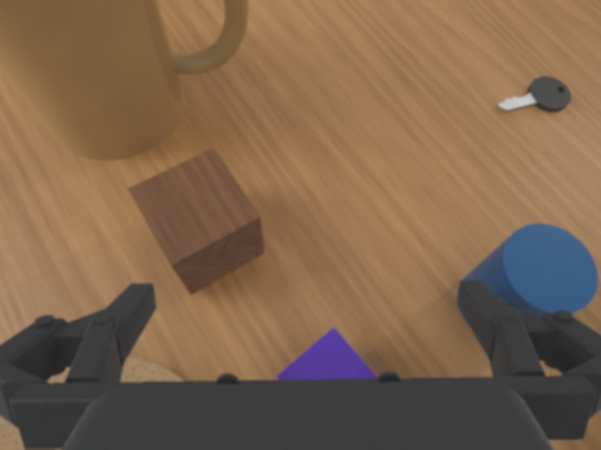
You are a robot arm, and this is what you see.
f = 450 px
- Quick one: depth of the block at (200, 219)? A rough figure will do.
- ~17 centimeters
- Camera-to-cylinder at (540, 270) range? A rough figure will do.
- ~15 centimeters
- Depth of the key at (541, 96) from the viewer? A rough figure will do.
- ~24 centimeters
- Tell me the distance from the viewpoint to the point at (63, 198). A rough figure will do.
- ~21 centimeters
